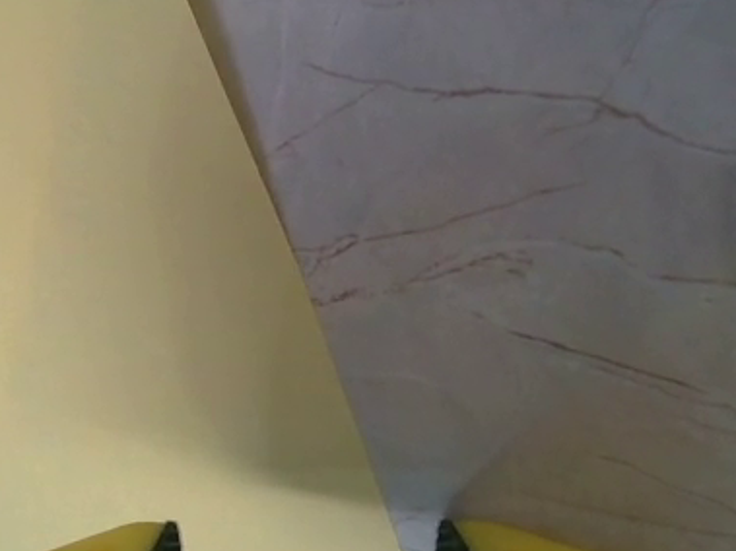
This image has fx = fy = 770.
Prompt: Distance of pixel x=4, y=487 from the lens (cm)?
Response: 13.0 cm

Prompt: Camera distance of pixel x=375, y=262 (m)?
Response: 0.082 m

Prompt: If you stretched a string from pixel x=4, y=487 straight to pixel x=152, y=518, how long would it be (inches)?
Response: 1.3 in

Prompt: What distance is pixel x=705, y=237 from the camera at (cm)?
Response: 6.8 cm

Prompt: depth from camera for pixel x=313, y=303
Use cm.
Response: 8.7 cm

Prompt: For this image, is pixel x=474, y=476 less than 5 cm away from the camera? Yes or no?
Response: no

